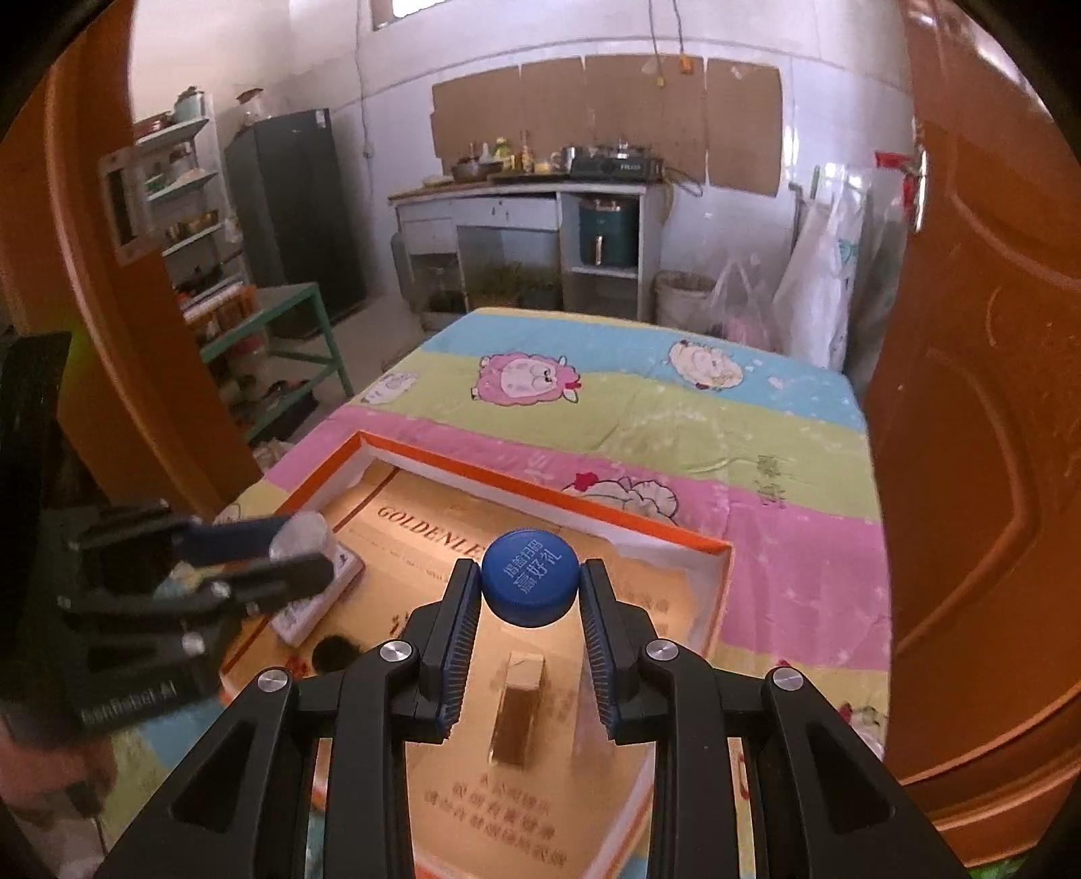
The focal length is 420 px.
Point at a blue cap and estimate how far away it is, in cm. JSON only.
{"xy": [527, 568], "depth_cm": 11.6}
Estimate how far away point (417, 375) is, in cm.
45.9
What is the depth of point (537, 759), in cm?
16.8
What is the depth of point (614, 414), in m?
0.369
